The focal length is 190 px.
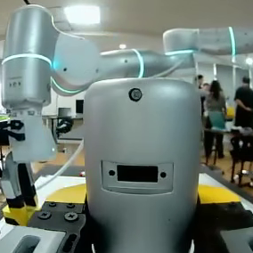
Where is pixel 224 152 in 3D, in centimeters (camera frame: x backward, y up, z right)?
(-360.2, -60.6, 204.2)

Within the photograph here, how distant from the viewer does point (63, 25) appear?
10.609 ft

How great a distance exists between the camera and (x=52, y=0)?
2266 millimetres

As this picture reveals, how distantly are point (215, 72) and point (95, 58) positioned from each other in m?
4.841

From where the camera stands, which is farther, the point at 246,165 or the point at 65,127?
the point at 65,127

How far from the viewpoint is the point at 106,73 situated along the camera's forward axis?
46.0cm

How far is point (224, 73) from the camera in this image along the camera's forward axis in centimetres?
430.0

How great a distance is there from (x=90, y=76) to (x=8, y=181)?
0.293m

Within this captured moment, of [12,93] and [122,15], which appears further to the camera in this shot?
[122,15]

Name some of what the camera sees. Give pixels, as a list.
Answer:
- probe (142, 169)

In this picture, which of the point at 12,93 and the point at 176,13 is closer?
the point at 12,93

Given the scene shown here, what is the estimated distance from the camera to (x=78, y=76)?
1.323ft

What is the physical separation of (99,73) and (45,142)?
230 millimetres

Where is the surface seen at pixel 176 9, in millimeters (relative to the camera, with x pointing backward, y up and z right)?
(-2593, 1923, 801)

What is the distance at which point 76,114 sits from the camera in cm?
464.8

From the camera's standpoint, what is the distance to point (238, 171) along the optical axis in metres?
2.311

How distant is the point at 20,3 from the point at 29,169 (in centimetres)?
308.4

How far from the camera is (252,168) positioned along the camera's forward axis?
2351 mm
